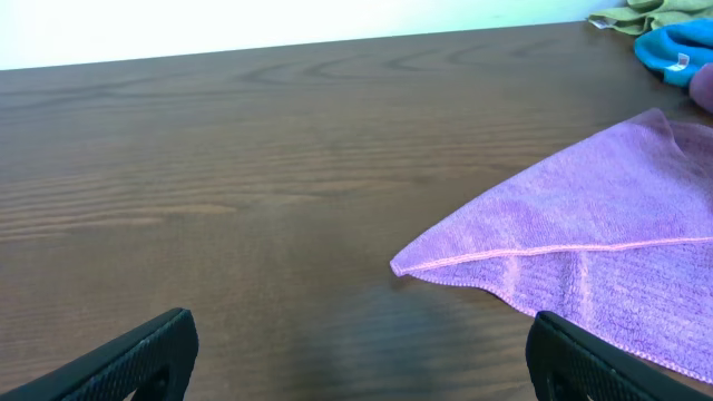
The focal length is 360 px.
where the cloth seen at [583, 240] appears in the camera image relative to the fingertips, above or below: above
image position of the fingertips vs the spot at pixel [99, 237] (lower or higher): lower
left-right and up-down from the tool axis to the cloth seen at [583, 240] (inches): right 7 and down 3
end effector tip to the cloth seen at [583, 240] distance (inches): 10
